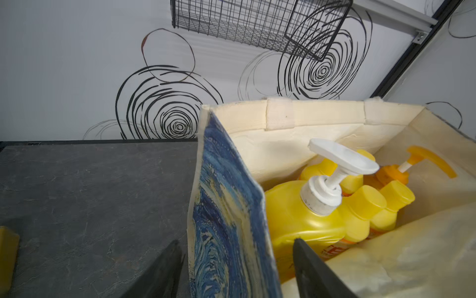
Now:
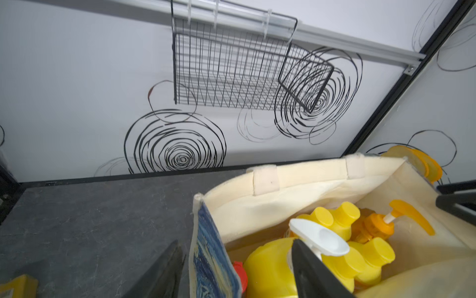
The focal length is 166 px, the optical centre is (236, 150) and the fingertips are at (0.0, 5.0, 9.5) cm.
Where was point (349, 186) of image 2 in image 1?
[364, 134]
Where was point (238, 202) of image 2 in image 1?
[250, 135]
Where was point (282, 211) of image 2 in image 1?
[295, 154]
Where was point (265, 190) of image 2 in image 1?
[279, 125]
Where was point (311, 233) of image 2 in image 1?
[335, 150]
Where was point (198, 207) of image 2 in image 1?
[205, 123]
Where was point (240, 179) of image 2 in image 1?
[253, 105]
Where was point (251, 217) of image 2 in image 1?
[262, 156]
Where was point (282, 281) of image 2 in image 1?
[294, 218]
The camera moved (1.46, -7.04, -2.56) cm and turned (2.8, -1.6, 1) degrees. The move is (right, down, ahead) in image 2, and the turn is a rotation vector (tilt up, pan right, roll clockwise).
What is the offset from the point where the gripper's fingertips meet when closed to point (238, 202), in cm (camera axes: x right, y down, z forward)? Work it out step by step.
Match in image 1: (250, 135)
Lens distortion: small
Corrected for the turn = (250, 135) rotated by (-2.8, 1.6, -1) degrees = (254, 143)
Disparity in y = 143 - 202 = -59 px
Pixels from centre = 143 - 150 = -7 px
Depth = (focal length · move down - pixels from centre · move ahead) / disparity = (166 · (-7.04) - (-7) · (-2.56)) / (-59) = (-1168.64 - 17.92) / (-59) = -1186.56 / (-59) = 20.1 cm
Right of the camera ≈ 0.3 cm
Down from the camera ≈ 5.8 cm
Offset = (right, down, depth) - fingertips = (0.3, 5.8, 20.1) - (0.0, 5.0, 9.5) = (0.3, 0.8, 10.6) cm
Between the fingers? no
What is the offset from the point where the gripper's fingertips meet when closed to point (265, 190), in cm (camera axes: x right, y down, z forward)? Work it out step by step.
Match in image 1: (279, 125)
Lens distortion: small, but non-square pixels can throw off triangulation
Depth by eye ≈ 21.8 cm
Right of the camera ≈ 3.8 cm
Down from the camera ≈ 4.9 cm
Offset = (right, down, depth) - fingertips = (3.8, 4.9, 21.8) - (0.0, 5.0, 9.5) = (3.8, -0.1, 12.3) cm
Between the fingers? no
